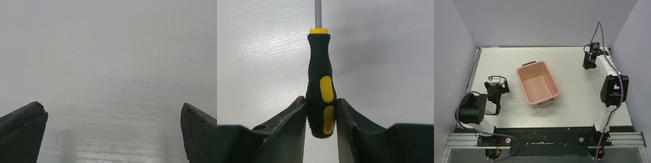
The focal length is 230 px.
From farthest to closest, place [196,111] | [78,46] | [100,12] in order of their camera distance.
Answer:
[100,12] → [78,46] → [196,111]

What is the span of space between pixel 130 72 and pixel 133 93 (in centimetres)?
2.3

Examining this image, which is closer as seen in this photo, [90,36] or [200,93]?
[200,93]

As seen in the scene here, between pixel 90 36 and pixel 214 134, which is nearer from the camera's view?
pixel 214 134

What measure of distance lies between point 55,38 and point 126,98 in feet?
0.331

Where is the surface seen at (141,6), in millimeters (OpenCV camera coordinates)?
(37, -85, 257)

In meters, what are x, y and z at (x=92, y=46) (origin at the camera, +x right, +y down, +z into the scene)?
(-0.017, -0.036, 0.235)

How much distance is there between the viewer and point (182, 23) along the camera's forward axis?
242 mm

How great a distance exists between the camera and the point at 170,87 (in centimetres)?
20.7

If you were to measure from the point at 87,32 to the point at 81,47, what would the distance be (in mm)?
20

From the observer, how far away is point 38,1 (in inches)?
10.60

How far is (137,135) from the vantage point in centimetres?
18.9

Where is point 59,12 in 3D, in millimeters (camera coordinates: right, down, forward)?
(-55, -78, 259)

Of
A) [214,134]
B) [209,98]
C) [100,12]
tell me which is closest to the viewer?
[214,134]

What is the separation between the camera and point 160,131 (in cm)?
18.9

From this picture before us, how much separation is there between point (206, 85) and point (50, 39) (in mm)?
161

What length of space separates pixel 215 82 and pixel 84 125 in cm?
12.5

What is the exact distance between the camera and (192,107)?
0.427 feet

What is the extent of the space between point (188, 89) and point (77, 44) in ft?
0.389

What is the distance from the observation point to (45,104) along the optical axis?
206mm

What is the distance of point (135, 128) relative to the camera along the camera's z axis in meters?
0.192

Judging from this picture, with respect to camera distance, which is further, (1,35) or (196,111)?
(1,35)

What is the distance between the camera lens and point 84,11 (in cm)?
25.8
